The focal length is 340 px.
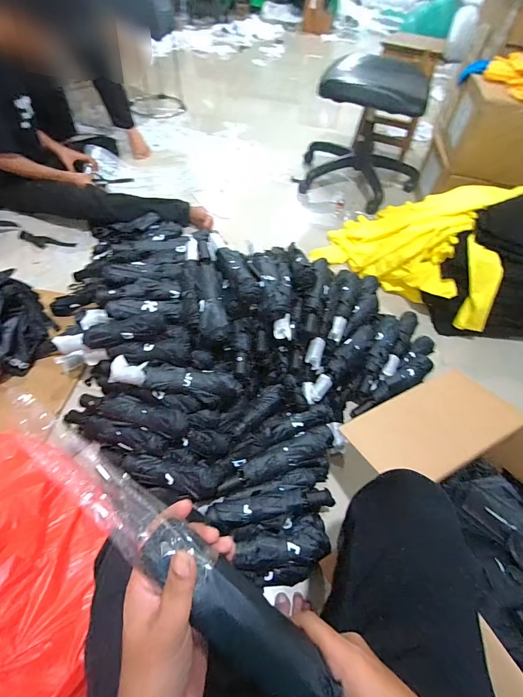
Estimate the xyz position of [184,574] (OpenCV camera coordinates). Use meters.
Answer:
(-0.059, 0.174, 0.264)

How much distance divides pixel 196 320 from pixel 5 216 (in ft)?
3.706

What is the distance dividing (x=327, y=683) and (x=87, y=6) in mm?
2116

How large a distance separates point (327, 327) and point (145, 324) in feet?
1.622

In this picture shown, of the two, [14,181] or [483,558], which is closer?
[483,558]

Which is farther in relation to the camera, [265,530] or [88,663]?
[265,530]

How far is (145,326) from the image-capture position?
0.793 m

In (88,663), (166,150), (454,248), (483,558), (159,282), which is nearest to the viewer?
(88,663)

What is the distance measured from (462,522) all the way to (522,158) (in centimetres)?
125.6

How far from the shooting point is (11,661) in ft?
1.460

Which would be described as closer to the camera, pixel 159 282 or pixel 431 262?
pixel 159 282

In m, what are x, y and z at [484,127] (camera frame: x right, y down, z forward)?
(0.806, -0.798, 1.246)

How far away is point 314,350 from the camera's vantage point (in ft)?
3.077

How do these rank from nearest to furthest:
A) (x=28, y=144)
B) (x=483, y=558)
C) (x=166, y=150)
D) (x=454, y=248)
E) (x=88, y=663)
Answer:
(x=88, y=663) < (x=483, y=558) < (x=454, y=248) < (x=28, y=144) < (x=166, y=150)

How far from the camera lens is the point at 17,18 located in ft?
4.424

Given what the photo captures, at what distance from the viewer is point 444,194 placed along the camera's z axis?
116.7cm

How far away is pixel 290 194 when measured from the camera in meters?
1.619

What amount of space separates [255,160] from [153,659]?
76.15 inches

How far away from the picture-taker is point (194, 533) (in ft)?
1.019

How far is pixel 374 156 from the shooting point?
1.902 metres

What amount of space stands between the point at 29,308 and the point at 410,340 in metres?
1.126

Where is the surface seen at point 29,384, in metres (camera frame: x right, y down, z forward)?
(-0.657, 0.101, 0.975)

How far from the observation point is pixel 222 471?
760 mm
